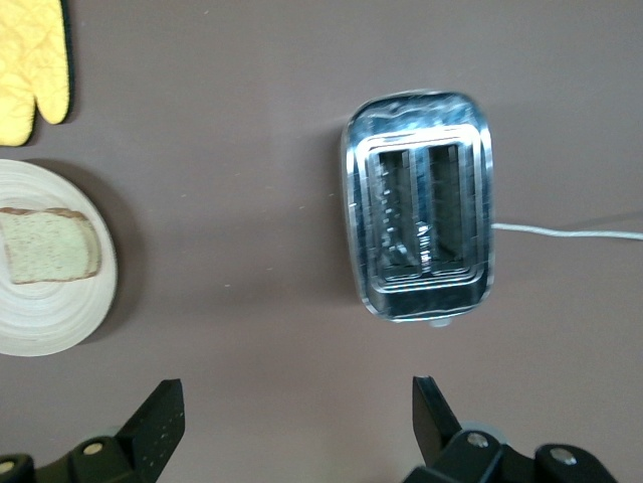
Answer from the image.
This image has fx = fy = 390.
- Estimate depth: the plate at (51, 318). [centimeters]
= 61.3
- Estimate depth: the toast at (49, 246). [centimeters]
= 57.4
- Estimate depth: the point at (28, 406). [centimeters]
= 66.8
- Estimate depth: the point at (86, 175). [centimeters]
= 59.1
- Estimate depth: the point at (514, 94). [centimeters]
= 55.9
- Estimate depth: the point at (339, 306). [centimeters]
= 62.5
